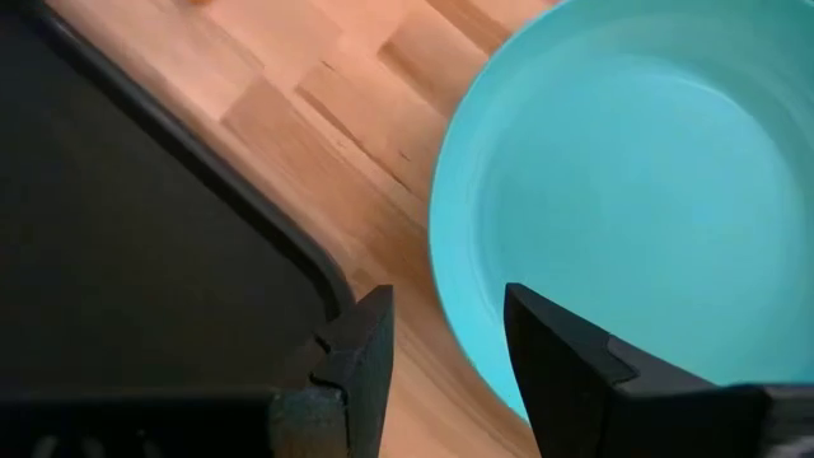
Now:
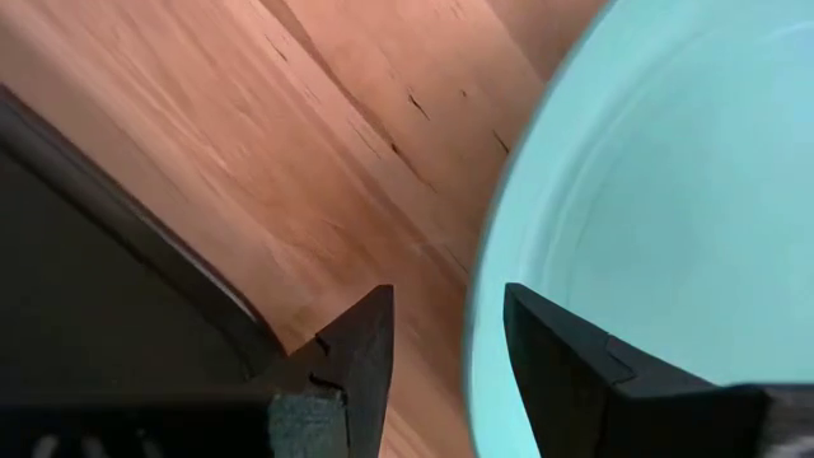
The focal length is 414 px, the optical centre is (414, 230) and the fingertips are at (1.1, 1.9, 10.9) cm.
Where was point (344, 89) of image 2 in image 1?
[365, 152]
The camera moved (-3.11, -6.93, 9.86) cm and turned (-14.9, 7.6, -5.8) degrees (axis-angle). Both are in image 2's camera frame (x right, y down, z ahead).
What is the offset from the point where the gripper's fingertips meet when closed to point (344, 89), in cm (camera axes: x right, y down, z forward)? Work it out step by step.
Match in image 1: (365, 152)
Lens distortion: small
Corrected for the turn = (365, 152) rotated by (14.9, -7.6, 5.8) degrees = (316, 20)
Parallax in y = 20 − 89 = -69 px
Pixels from centre = 20 − 230 = -210 px
Depth = (focal length × move down − pixels from centre × move ahead) / parallax = (414 × (-6.93) − (-210) × 9.86) / (-69) = (-2869.02 − (-2070.6)) / (-69) = -798.42 / (-69) = 11.6 cm
Right of the camera = (x − centre x) × depth / focal length = (344 − 414) × 11.6 / 414 = -2.0 cm
Down from the camera = (y − centre y) × depth / focal length = (89 − 230) × 11.6 / 414 = -4.0 cm
Offset = (right, down, depth) − fingertips = (-2.0, -4.0, 11.6) − (1.1, 1.9, 10.9) = (-3.1, -5.9, 0.7) cm
Would closing now pinch that exact spot? no
